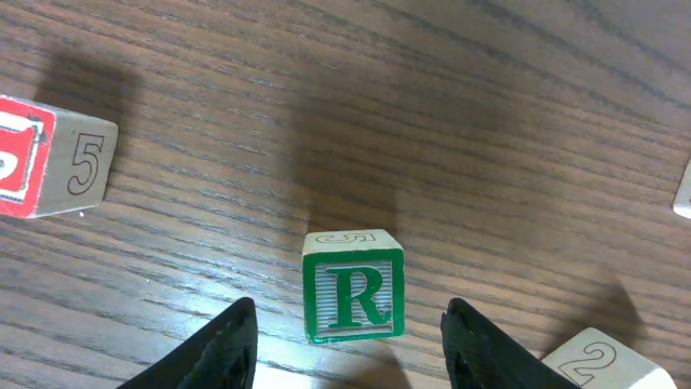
More than 7 in between the camera and pixel (x=172, y=190)? no
Check: pixel (x=327, y=19) nearer than 2.4 in to camera? no
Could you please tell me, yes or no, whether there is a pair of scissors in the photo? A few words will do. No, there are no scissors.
From the camera, how far is pixel (x=572, y=307)? Measure in inches. 5.6 in
From the camera's point of view, is the table at (x=487, y=119) or pixel (x=217, y=346) farther away? the table at (x=487, y=119)
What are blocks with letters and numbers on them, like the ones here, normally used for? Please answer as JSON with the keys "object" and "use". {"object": "alphabet block", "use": "children's play and learning letters and numbers"}
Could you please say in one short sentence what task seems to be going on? The gripper seems to be getting ready to pick up a lettered block.
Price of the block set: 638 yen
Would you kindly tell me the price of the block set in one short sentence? The block set costs 638 yen.
